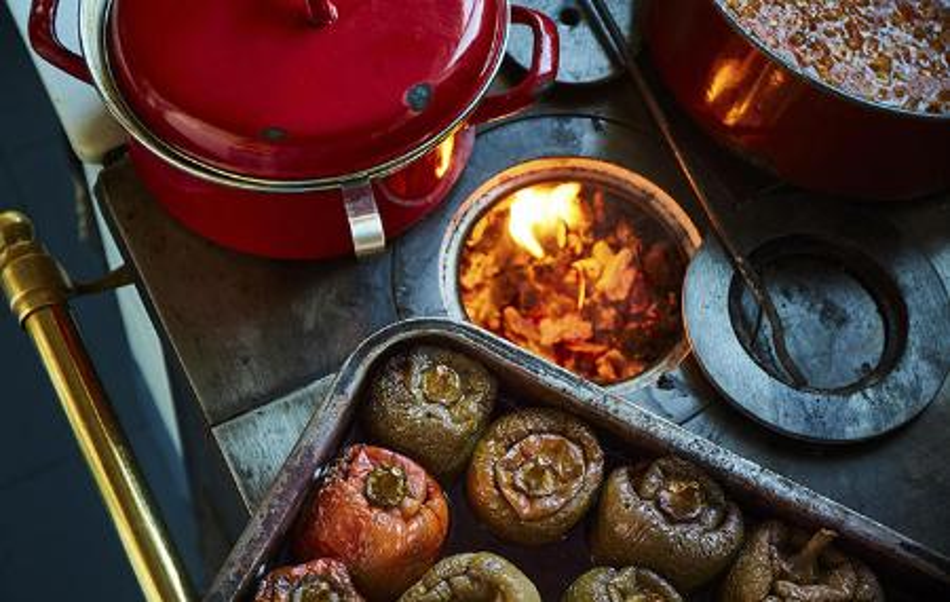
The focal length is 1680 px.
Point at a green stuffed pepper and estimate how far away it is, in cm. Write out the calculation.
Position in the image: (668, 522)
Edge pixels: (600, 505), (742, 541)
Size in the image = sqrt((742 - 600)**2 + (541 - 505)**2) = 146 px
Physical size ~ 8.1 cm
Distance = focal length * physical size / size in the image = 1680 * 8.1 / 146 = 93.2 cm
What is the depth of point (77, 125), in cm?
124.9
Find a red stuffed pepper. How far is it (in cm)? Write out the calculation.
Position in the image: (376, 520)
Edge pixels: (326, 480), (431, 565)
Size in the image = sqrt((431 - 326)**2 + (565 - 480)**2) = 135 px
Physical size ~ 7.5 cm
Distance = focal length * physical size / size in the image = 1680 * 7.5 / 135 = 93.3 cm
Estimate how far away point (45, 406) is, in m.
1.63
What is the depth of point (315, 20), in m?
1.06
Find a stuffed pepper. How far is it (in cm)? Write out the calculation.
Position in the image: (796, 569)
Edge pixels: (733, 565), (877, 579)
Size in the image = sqrt((877 - 733)**2 + (579 - 565)**2) = 145 px
Physical size ~ 7.9 cm
Distance = focal length * physical size / size in the image = 1680 * 7.9 / 145 = 91.5 cm
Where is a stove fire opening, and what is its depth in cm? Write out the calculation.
Position in the image: (577, 275)
Edge pixels: (471, 227), (680, 324)
Size in the image = sqrt((680 - 471)**2 + (324 - 227)**2) = 230 px
Physical size ~ 17.8 cm
Distance = focal length * physical size / size in the image = 1680 * 17.8 / 230 = 130.0 cm
